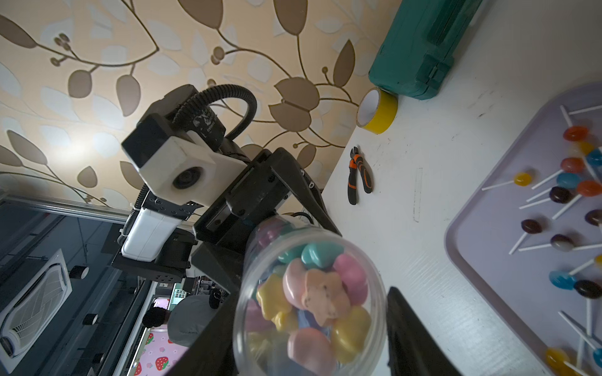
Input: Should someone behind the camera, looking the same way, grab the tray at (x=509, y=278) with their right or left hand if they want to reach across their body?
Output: left
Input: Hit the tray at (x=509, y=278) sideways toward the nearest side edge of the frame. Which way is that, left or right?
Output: right
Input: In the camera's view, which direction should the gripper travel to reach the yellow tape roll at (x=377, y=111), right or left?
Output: right
